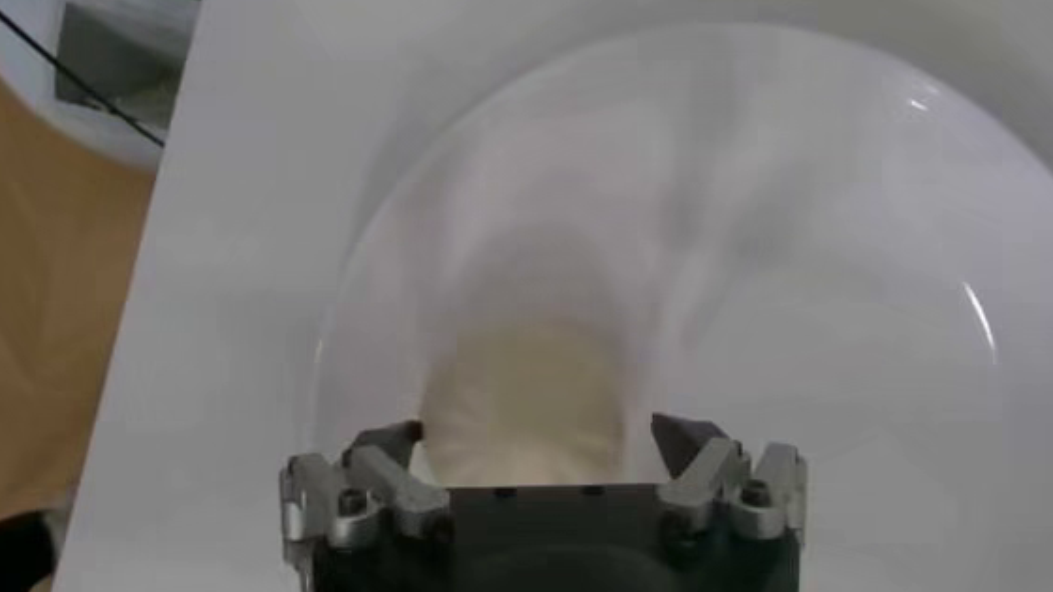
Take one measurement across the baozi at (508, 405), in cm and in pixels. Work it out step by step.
Real size ≈ 8.5 cm
Edge pixels: (424, 405), (623, 405)
Size in pixels = 623 − 424 = 199 px
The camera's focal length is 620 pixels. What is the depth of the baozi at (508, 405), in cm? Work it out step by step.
Depth = focal length × real size / size in pixels = 620 × 8.5 / 199 = 26.5 cm
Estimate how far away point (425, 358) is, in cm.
25.5
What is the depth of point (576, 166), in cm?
24.7
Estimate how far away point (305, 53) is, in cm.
26.3
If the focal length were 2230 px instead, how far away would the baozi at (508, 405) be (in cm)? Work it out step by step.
Depth = focal length × real size / size in pixels = 2230 × 8.5 / 199 = 95.3 cm
